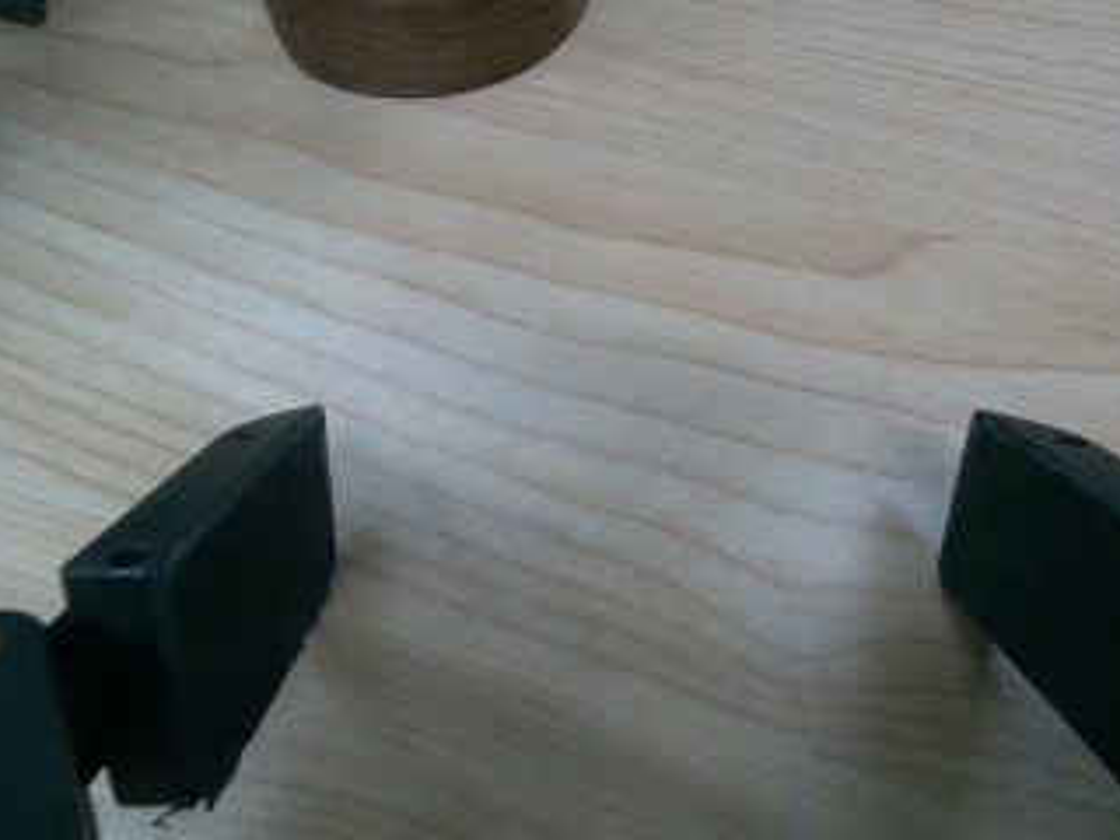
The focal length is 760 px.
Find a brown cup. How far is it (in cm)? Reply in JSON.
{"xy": [390, 47], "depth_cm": 13.2}
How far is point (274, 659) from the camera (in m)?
0.075
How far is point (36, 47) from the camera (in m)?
0.150
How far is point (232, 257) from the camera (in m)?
0.125
